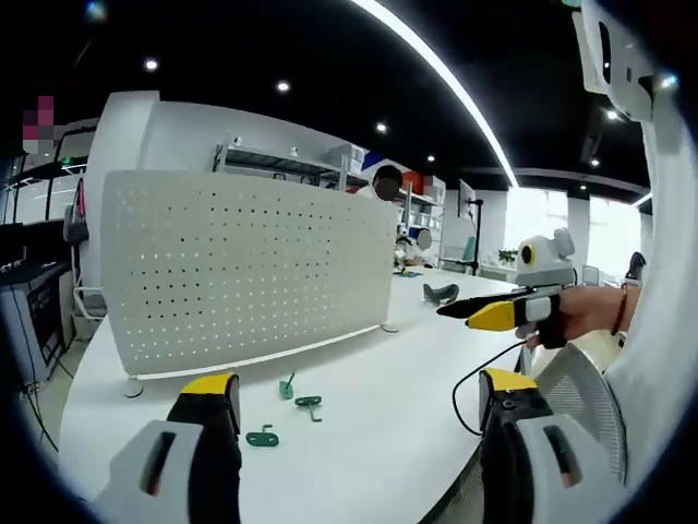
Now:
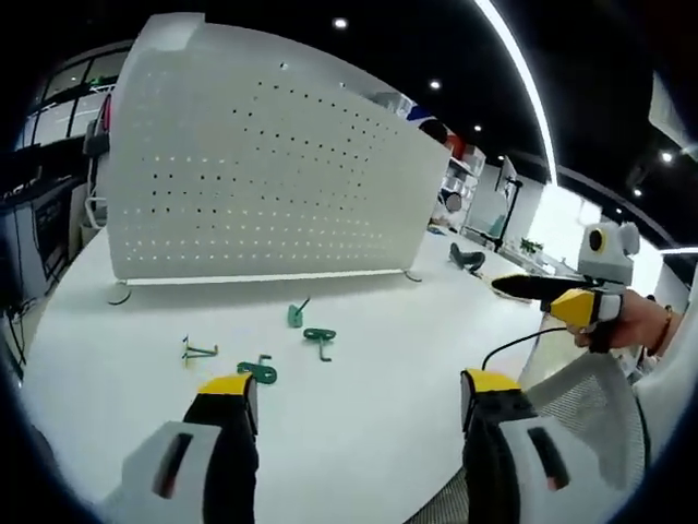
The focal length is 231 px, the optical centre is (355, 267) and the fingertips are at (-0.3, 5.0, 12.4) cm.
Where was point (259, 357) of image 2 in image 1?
[262, 426]
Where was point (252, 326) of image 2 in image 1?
[251, 403]
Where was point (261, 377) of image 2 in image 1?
[265, 440]
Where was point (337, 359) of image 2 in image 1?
[328, 419]
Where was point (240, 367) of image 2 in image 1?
[248, 437]
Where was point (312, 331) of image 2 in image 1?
[302, 399]
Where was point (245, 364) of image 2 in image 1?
[252, 433]
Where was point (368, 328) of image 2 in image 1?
[351, 387]
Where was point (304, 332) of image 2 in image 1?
[295, 401]
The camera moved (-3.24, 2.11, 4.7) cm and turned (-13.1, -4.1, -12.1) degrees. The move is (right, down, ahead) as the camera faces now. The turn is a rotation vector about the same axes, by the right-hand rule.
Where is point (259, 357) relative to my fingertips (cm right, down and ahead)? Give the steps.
In image 1: (262, 426)
Lens distortion: too large to triangulate
Depth by eye ≈ 24.7 cm
Right of the camera ≈ -11.5 cm
Down from the camera ≈ 10.8 cm
From the fingertips = (right, down, depth) - fingertips = (-11.5, 10.8, 24.7) - (-0.3, 5.0, 12.4) = (-11.2, 5.8, 12.3) cm
Would closing now pinch that exact spot? no
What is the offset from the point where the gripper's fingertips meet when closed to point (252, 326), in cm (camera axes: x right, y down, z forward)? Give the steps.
In image 1: (251, 403)
Lens distortion: too large to triangulate
Depth by eye ≈ 29.1 cm
Right of the camera ≈ -14.2 cm
Down from the camera ≈ 8.2 cm
From the fingertips = (right, down, depth) - fingertips = (-14.2, 8.2, 29.1) - (-0.3, 5.0, 12.4) = (-13.9, 3.2, 16.7) cm
Would closing now pinch that exact spot? no
